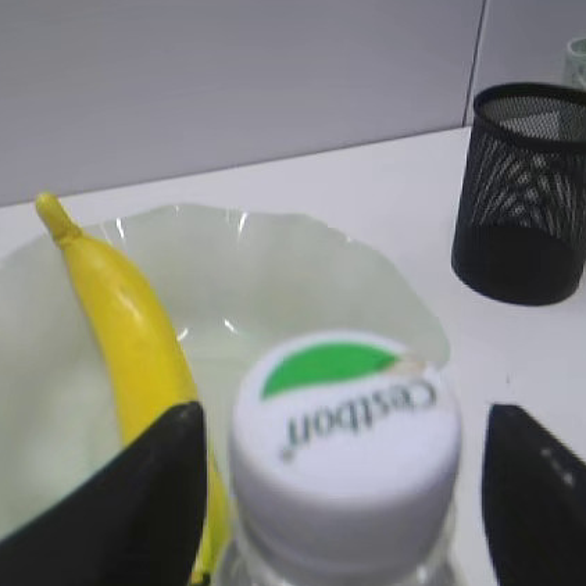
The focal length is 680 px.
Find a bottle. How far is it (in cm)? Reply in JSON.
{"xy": [345, 439], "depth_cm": 8.8}
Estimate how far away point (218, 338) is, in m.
0.348
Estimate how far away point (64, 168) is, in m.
0.465
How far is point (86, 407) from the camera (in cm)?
31.0
